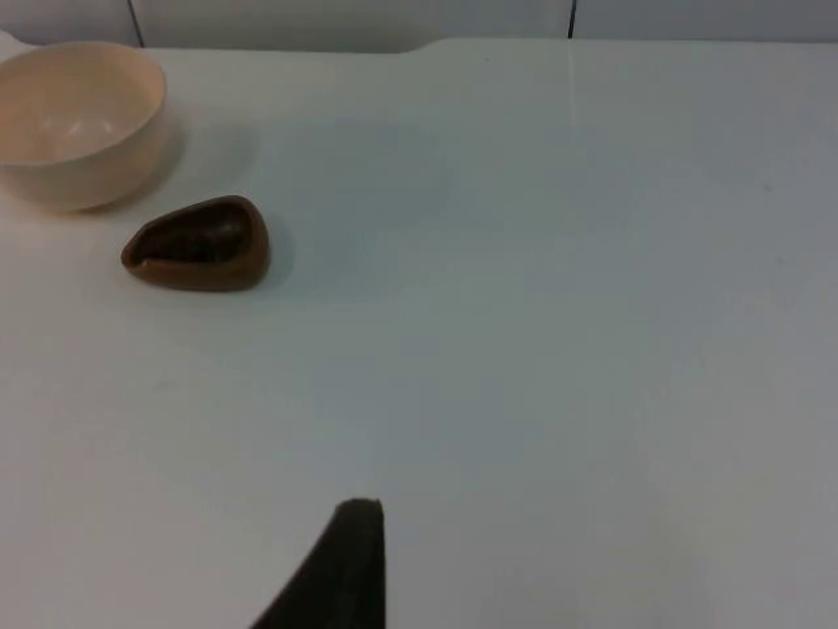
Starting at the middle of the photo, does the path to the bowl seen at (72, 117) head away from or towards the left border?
Towards.
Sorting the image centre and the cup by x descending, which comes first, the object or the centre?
The centre.
